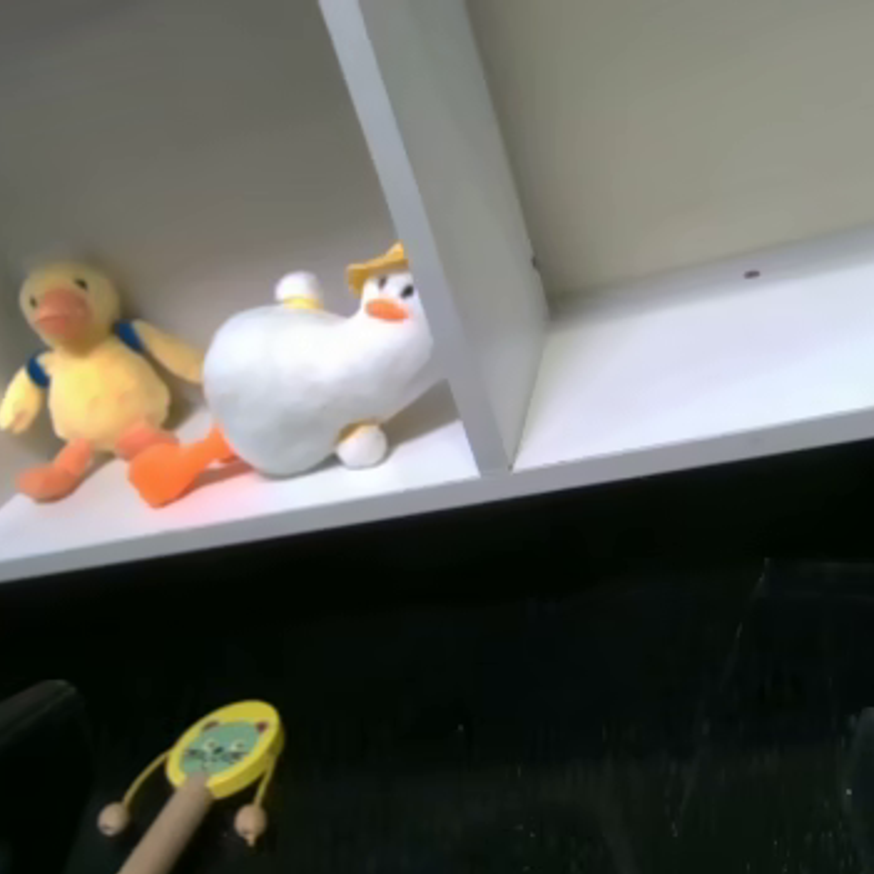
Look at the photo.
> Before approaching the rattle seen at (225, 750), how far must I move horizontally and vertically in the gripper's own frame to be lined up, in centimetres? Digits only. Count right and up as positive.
[-11, -20]
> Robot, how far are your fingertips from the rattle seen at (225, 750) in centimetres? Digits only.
28
